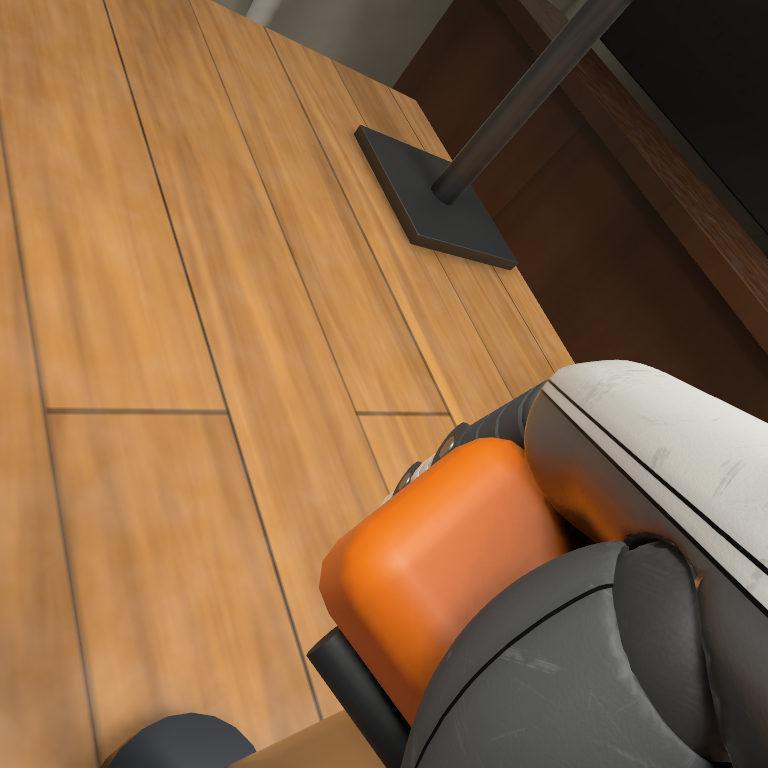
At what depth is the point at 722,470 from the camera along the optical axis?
98 mm

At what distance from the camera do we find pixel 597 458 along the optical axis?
0.411 ft

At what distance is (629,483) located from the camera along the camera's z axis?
112mm

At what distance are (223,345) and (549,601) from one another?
510mm

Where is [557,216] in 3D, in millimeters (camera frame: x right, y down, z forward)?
(557, -537, 2053)

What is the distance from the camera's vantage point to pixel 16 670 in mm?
344

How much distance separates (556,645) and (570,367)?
8.4 centimetres

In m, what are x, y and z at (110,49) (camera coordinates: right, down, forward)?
(-0.318, -0.389, 0.744)

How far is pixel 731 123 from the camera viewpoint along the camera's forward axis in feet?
8.333

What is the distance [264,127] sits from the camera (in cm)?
85.5

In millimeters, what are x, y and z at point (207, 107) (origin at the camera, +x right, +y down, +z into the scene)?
(-220, -345, 798)

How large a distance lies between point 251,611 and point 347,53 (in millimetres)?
3296

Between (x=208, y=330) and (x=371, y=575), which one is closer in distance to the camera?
(x=371, y=575)

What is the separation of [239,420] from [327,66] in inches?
32.43

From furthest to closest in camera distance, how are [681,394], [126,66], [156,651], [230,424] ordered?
[126,66] → [230,424] → [156,651] → [681,394]

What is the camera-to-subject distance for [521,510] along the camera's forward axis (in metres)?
0.148

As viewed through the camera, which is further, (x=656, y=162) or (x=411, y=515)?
(x=656, y=162)

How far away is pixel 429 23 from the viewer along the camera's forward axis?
10.580 feet

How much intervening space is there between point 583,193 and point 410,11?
1.750 metres

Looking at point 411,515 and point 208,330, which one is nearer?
point 411,515

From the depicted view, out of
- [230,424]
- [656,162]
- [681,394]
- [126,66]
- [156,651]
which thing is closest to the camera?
[681,394]

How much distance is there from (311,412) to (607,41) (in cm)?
305.1

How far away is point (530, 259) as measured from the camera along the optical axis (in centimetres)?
212.2
